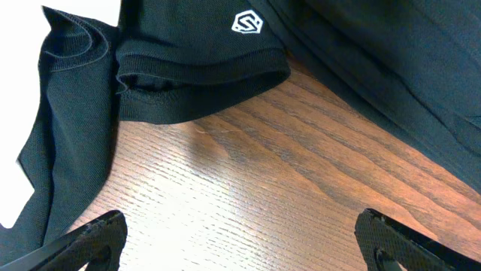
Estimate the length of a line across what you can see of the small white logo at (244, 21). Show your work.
Physical span ≈ 1.7 cm
Edges: (234, 21), (262, 21)
Span in the image = 262 - 234 = 28 px
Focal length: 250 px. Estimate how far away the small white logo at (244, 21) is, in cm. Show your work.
Depth = focal length · physical span / span in the image = 250 · 1.7 / 28 = 15.2 cm
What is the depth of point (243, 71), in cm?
14.7
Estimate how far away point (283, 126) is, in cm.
16.5
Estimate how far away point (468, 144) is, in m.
0.166
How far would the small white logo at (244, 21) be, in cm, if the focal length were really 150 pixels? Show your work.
Depth = focal length · physical span / span in the image = 150 · 1.7 / 28 = 9.1 cm
